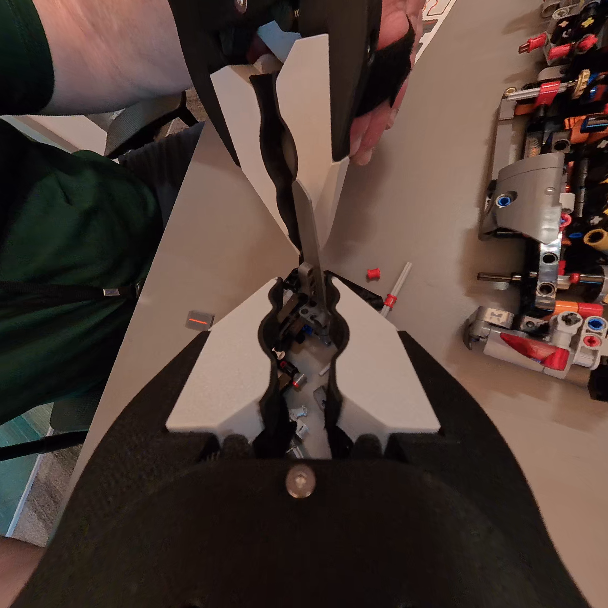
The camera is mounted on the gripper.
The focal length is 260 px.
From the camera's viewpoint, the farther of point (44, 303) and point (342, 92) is point (44, 303).
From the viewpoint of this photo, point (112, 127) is 56.8cm away.
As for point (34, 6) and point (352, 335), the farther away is point (34, 6).
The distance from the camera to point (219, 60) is 11.2cm.
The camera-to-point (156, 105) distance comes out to 49.8cm.
